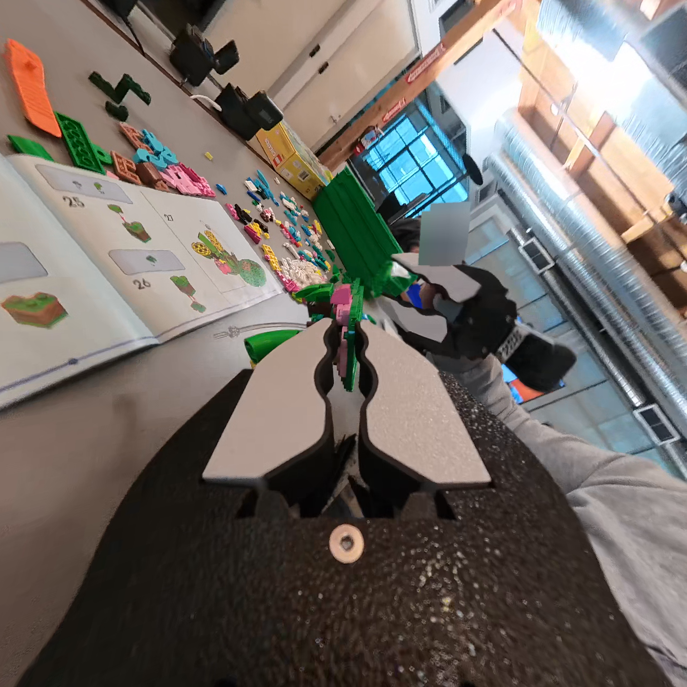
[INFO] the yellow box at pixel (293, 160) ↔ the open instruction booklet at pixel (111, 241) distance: 56cm
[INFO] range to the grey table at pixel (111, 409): 14cm
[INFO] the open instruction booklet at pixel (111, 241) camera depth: 18cm
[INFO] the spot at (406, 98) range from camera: 324cm
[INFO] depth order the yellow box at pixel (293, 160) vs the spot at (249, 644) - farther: the yellow box at pixel (293, 160)
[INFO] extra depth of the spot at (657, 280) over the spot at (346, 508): 384cm
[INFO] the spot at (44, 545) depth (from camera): 10cm
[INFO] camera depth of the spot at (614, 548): 26cm
